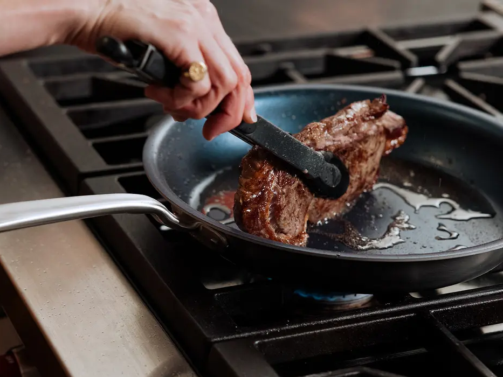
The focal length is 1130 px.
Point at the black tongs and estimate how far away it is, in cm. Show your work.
Pixel: (253, 134)
Edge pixels: (100, 39), (346, 188)
Apparent size = sqrt((346 - 100)^2 + (188 - 39)^2) = 288 px
Physical size: about 21.7 cm
Distance from the camera = focal length * physical size / apparent size = 1130 * 21.7 / 288 = 85.1 cm
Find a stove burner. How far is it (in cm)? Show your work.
Pixel: (334, 299)
Edge pixels: (295, 294), (370, 301)
Apparent size = sqrt((370 - 295)^2 + (301 - 294)^2) = 75 px
Physical size: about 5.8 cm
Distance from the camera = focal length * physical size / apparent size = 1130 * 5.8 / 75 = 87.4 cm
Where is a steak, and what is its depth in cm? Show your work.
Pixel: (290, 196)
Edge pixels: (239, 228), (397, 114)
Apparent size = sqrt((397 - 239)^2 + (228 - 114)^2) = 195 px
Physical size: about 15.5 cm
Distance from the camera = focal length * physical size / apparent size = 1130 * 15.5 / 195 = 89.8 cm
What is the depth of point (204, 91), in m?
0.81
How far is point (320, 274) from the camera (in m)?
0.78
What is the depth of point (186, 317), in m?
0.79
